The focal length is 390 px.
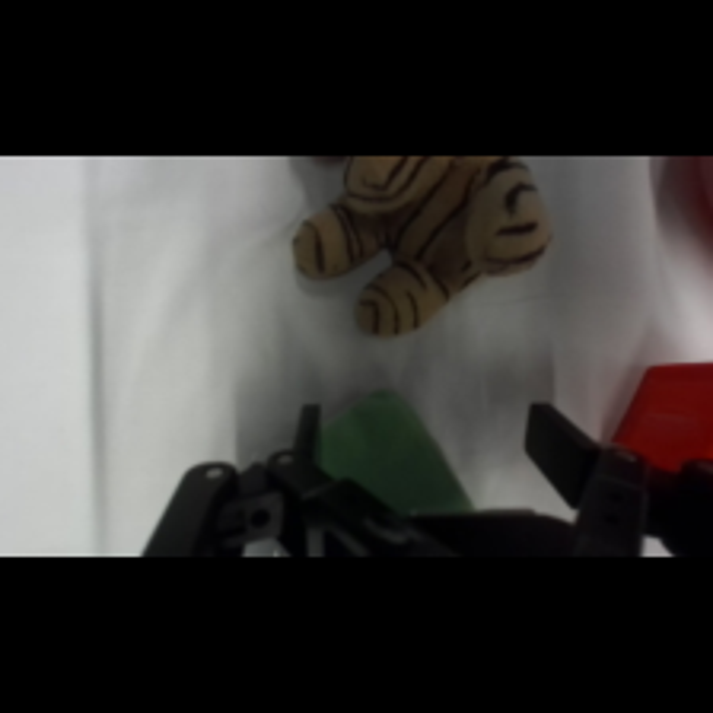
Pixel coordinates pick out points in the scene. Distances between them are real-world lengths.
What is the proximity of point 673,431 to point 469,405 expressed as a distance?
8.5 centimetres

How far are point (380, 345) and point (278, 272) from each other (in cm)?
6.0

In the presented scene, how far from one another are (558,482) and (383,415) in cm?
7.0

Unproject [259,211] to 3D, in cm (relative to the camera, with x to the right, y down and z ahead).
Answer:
(-4.7, -7.0, 18.6)

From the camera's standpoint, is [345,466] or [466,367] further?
[466,367]

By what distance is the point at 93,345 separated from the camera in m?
0.180

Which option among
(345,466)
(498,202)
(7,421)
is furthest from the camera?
(7,421)

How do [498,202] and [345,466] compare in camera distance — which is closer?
[498,202]

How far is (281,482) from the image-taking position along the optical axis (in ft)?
0.335

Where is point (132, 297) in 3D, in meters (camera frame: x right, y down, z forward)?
(-0.106, -0.028, 0.181)

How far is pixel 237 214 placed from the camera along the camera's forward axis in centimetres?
18.5

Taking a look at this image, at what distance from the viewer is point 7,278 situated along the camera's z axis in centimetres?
17.9

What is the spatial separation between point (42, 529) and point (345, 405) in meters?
0.150

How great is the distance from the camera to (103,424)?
0.588ft

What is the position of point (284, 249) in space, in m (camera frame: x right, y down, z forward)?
(-0.035, -0.051, 0.186)

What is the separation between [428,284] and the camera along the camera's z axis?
0.163 meters

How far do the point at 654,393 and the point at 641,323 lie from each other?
0.036m

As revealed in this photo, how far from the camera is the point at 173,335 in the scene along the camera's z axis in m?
0.182

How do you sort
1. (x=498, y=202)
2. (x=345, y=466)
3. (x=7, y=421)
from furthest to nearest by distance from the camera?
(x=7, y=421) > (x=345, y=466) > (x=498, y=202)

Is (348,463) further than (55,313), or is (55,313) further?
(55,313)

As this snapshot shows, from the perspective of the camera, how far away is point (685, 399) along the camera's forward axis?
0.168 m

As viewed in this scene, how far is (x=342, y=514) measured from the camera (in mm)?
83

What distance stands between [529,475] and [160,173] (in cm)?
23.1
